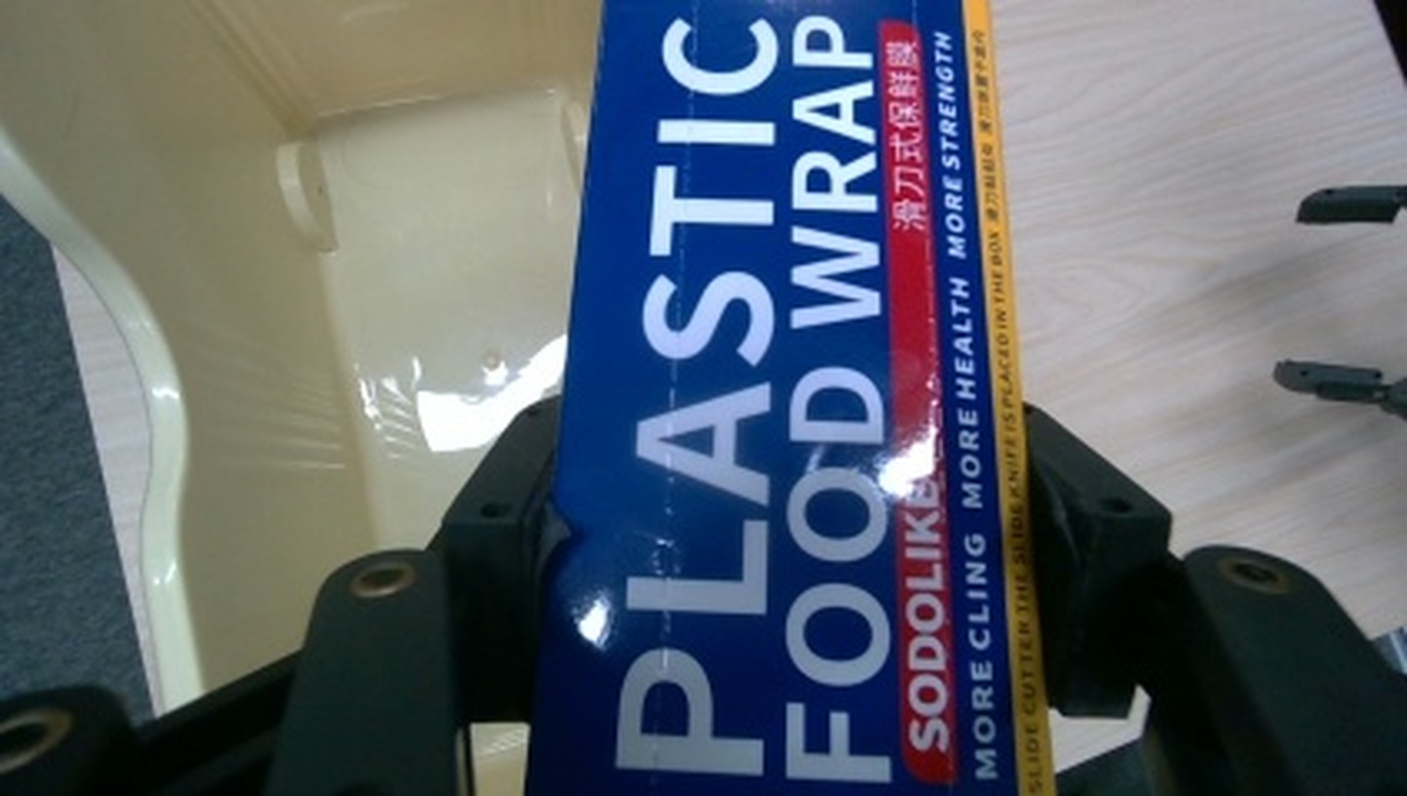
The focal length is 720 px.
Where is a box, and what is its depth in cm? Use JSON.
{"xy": [794, 641], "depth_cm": 7.7}
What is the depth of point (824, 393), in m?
0.09
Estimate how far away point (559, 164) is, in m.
0.37
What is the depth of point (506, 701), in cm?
7.8
